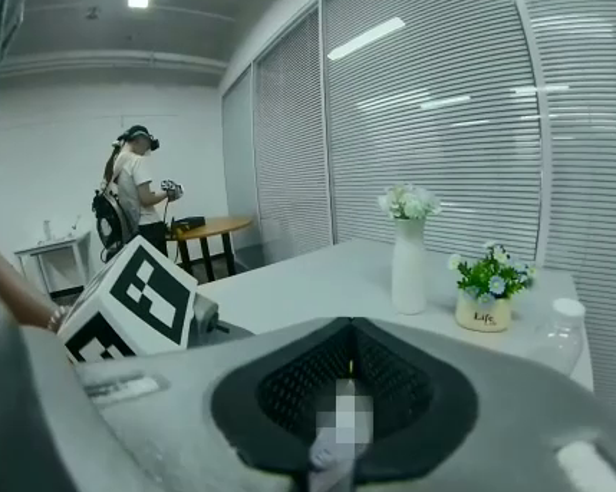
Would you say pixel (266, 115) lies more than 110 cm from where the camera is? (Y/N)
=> Y
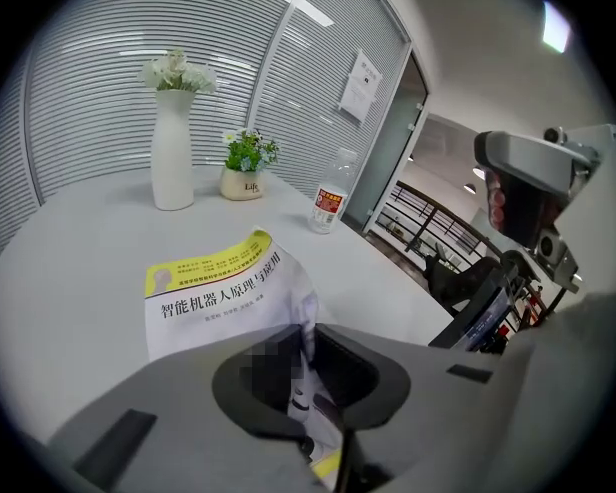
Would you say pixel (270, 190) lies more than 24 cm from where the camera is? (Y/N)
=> Y
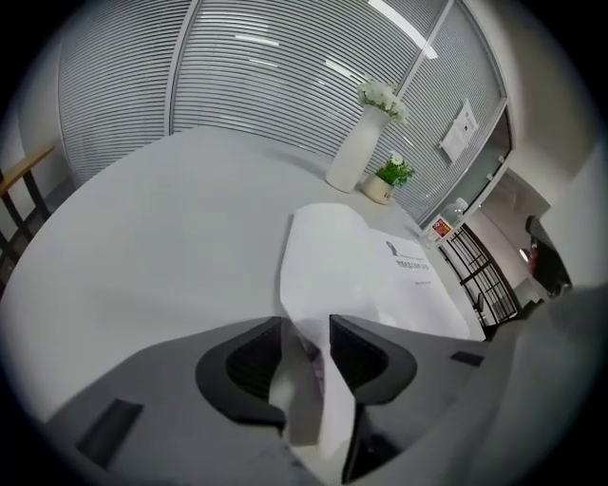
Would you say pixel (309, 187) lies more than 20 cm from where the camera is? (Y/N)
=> Y
